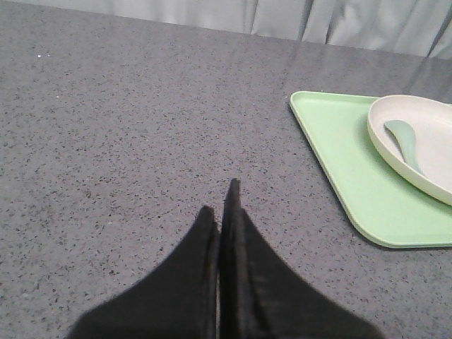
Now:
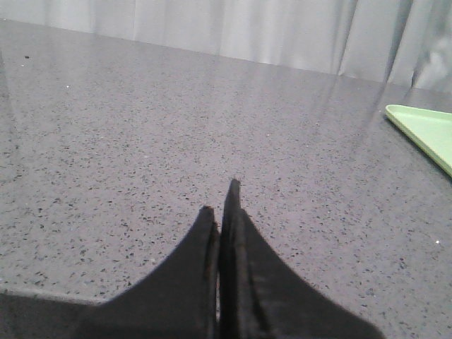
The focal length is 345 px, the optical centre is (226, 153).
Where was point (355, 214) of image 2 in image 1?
hidden
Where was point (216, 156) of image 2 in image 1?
[87, 224]
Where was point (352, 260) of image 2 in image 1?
out of view
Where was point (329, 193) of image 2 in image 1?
hidden
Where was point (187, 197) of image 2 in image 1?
[42, 315]
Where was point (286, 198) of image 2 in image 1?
hidden
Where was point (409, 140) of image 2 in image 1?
[308, 142]
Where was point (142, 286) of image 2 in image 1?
on the gripper
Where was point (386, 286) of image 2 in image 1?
out of view
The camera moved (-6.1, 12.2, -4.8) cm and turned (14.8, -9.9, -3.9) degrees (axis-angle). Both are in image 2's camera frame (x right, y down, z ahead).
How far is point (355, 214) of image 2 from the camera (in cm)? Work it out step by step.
In image 1: hidden, so can't triangulate
Depth by eye ~ 27.5 cm
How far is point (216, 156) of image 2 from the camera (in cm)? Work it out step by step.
In image 1: (87, 224)
Lens distortion: small
Without the rotation = (87, 224) rotated by (-14.8, 9.9, 3.9) degrees = (136, 309)
Shift in y = 309 - 156 = 153 px
Pixels from centre = 309 - 153 = 156 px
Depth = (focal length * move down - pixels from centre * move ahead) / shift = (345 * 12.2 - 156 * (-4.8)) / 153 = (4209 - (-748.8)) / 153 = 4957.8 / 153 = 32.4 cm
